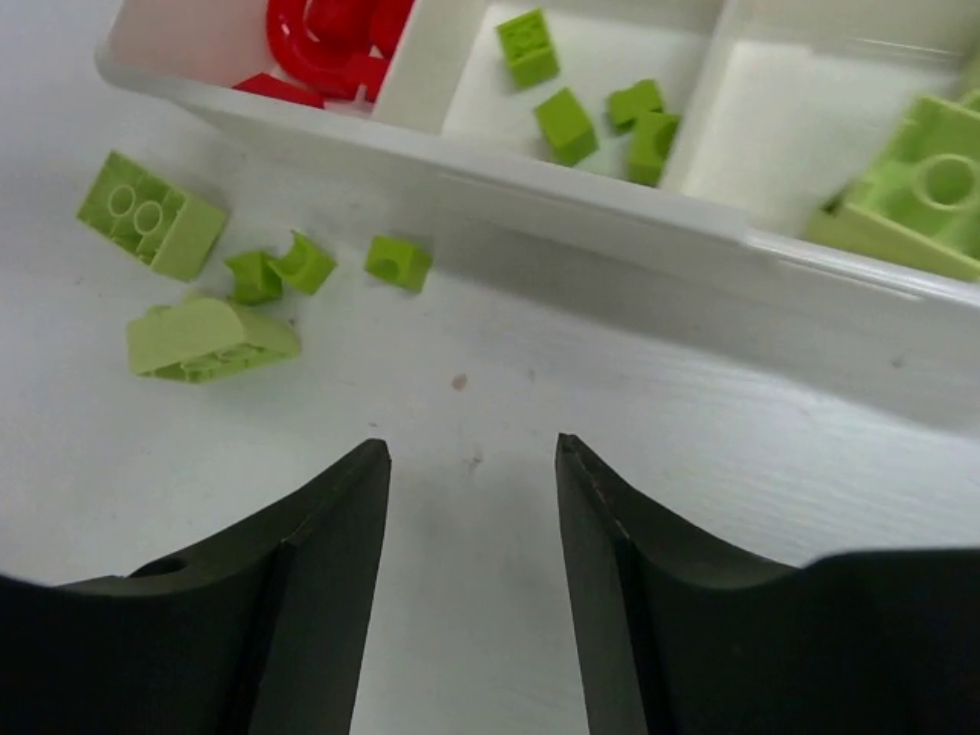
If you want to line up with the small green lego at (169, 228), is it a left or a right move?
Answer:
Left, no doubt.
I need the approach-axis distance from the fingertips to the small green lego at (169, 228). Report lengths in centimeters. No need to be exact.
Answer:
I'd say 10 centimeters.
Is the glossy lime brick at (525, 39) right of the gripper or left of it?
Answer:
Hmm, right.
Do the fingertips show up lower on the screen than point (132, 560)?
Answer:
No.
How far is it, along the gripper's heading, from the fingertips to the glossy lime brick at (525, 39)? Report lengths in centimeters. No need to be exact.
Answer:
12 centimeters ahead.
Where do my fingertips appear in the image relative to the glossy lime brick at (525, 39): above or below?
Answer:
In the image, the fingertips are below the glossy lime brick at (525, 39).
